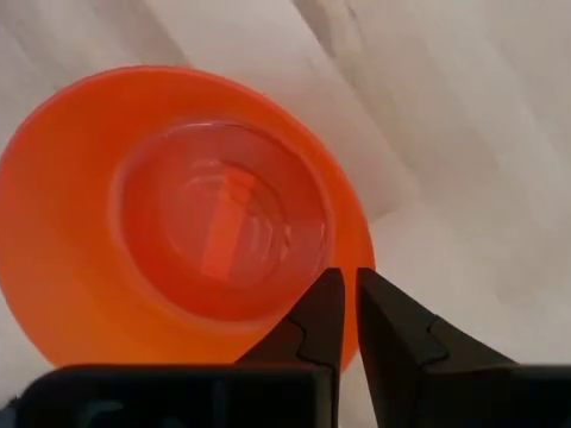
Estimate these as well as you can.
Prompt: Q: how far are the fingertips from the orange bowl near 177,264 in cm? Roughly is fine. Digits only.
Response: 8

